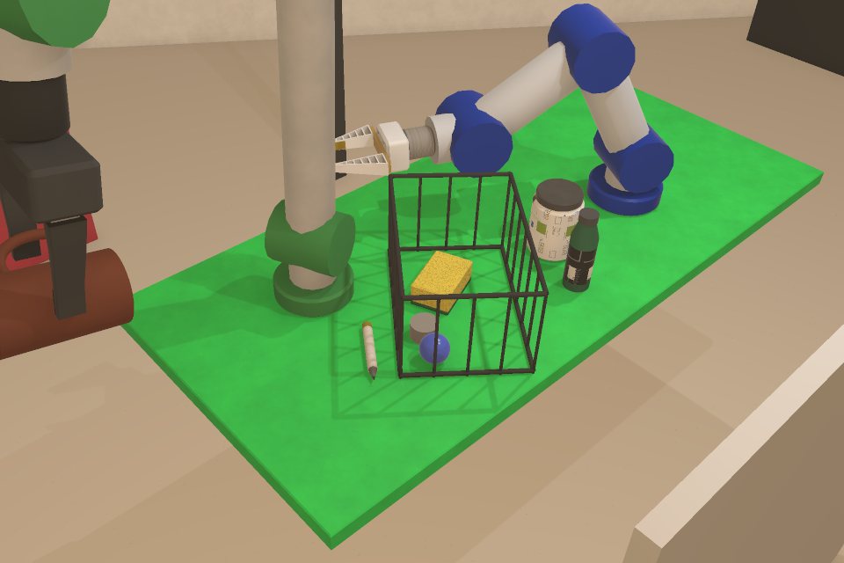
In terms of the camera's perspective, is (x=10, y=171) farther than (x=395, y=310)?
No

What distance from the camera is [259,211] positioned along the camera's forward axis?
3.021m

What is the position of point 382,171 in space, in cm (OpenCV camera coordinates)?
(-6.0, -16.8, 129.2)

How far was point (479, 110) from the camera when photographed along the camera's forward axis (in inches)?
52.27

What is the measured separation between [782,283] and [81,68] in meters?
3.094

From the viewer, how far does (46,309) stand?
687 millimetres

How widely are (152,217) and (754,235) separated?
2.147m

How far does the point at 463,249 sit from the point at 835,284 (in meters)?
1.941

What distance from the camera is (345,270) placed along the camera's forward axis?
1286mm

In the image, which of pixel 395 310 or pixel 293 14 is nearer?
pixel 293 14

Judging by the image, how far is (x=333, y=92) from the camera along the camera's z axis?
3.573 feet

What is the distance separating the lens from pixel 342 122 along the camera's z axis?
305.8 centimetres

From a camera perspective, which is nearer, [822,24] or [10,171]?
[10,171]

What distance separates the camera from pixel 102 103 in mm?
3582

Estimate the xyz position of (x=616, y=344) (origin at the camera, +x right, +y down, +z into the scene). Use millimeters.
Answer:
(593, 191, 2557)

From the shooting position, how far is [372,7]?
4.114m

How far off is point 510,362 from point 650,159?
47.0 centimetres
